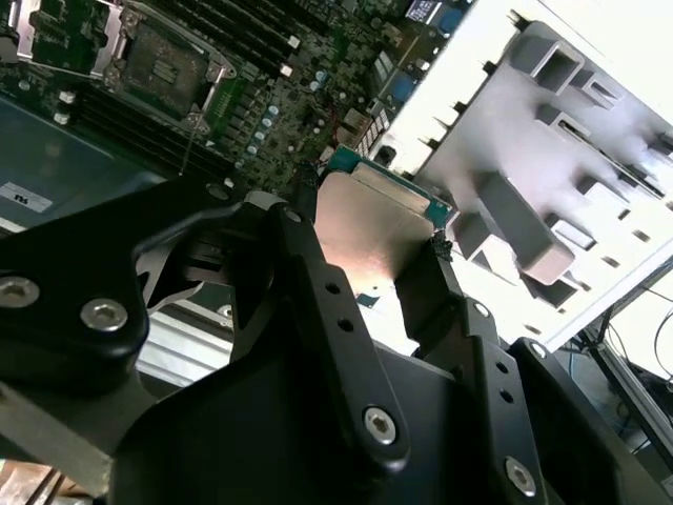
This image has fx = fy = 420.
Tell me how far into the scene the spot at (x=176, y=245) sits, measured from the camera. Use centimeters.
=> Maybe 9.8cm.
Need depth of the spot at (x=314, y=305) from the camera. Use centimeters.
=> 7.9cm or so.
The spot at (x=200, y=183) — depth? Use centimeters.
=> Somewhere near 10.5cm.
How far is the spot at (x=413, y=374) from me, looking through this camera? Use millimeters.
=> About 85mm.
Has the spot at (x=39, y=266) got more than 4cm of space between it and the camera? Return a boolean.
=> true
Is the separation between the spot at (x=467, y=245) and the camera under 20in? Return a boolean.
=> true
